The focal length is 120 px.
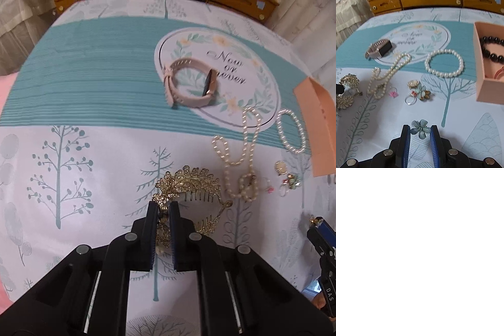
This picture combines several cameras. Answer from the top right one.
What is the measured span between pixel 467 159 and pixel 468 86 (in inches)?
4.21

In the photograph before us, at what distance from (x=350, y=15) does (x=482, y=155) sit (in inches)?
54.93

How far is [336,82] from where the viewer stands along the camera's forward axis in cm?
22.1

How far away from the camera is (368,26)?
40.7 centimetres

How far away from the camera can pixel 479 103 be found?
0.437 feet

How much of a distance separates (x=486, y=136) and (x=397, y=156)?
0.096 meters

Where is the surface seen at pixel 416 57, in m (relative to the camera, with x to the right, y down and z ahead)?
(-0.006, -0.047, 0.210)

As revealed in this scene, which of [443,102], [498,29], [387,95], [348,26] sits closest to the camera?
[443,102]

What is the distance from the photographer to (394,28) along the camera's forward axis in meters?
0.324

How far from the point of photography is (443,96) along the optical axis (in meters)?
0.149

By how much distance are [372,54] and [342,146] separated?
7.19 inches

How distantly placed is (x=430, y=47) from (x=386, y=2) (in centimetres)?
99.7

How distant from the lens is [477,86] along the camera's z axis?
142mm

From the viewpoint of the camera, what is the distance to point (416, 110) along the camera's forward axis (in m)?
0.144

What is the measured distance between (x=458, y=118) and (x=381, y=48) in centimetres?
19.7

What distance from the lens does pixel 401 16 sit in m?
0.392

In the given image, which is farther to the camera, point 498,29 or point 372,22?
point 372,22

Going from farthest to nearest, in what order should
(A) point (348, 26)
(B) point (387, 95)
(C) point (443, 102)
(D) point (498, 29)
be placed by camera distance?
1. (A) point (348, 26)
2. (D) point (498, 29)
3. (B) point (387, 95)
4. (C) point (443, 102)

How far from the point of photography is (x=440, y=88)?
0.159 m

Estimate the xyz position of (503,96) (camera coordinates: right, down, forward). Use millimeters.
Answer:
(98, 12, 117)

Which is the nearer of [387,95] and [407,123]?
[407,123]

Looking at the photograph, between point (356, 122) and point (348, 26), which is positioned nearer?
point (356, 122)

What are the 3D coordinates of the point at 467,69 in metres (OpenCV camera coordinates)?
(0.071, -0.023, 0.170)
